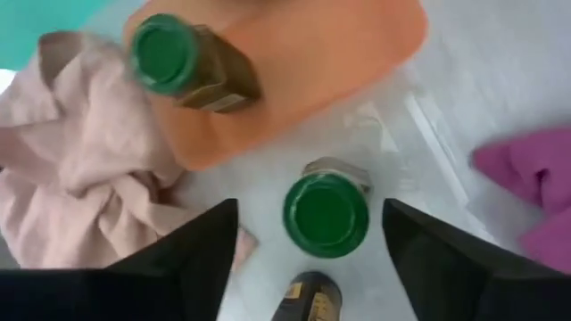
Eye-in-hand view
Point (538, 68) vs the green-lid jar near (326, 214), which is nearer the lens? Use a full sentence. In the depth comparison of point (538, 68) and the green-lid jar near (326, 214), the closer one is the green-lid jar near (326, 214).
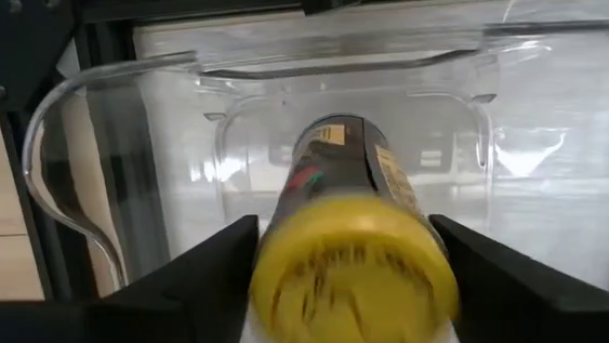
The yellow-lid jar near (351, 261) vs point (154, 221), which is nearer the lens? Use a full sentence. In the depth comparison of the yellow-lid jar near (351, 261) and point (154, 221), the closer one is the yellow-lid jar near (351, 261).
